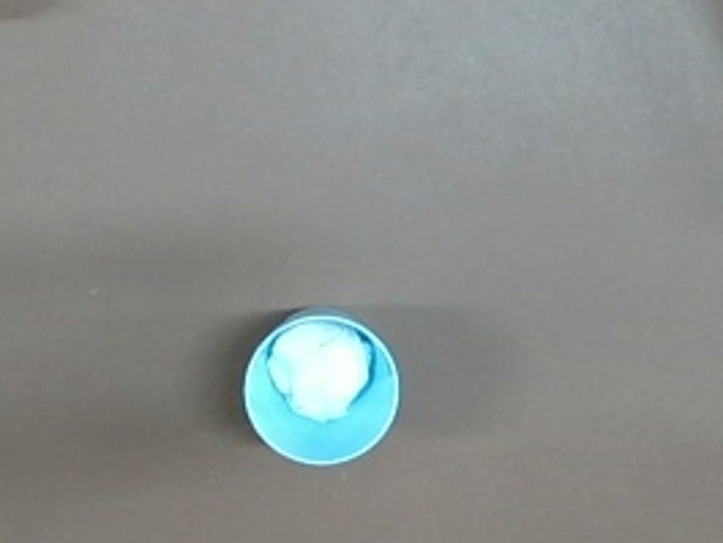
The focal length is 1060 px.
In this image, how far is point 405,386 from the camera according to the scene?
2.008ft

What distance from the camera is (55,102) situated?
0.579 meters

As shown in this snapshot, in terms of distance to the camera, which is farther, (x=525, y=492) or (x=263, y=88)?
(x=525, y=492)

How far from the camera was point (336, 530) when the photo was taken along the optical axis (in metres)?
0.624

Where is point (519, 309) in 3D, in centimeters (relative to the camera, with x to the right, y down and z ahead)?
(9.1, 2.2, 60.8)

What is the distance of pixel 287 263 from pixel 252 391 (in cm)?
7.9

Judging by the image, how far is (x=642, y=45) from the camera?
0.588 m

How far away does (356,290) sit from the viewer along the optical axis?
0.602 m

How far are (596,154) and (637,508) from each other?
8.42 inches

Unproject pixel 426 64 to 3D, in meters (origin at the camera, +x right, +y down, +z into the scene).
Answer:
(0.036, -0.112, 0.585)

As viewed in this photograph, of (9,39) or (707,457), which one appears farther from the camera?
(707,457)

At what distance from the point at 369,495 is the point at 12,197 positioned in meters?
0.265

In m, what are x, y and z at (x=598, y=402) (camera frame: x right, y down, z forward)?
(0.139, 0.077, 0.618)

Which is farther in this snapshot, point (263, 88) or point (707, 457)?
point (707, 457)

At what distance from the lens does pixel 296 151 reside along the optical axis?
0.589 meters

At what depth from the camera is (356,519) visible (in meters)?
0.623

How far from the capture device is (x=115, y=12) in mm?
573

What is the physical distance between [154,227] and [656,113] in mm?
287

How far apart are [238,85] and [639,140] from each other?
224 millimetres

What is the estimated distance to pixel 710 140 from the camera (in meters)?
0.597

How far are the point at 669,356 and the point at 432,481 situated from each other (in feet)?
0.516
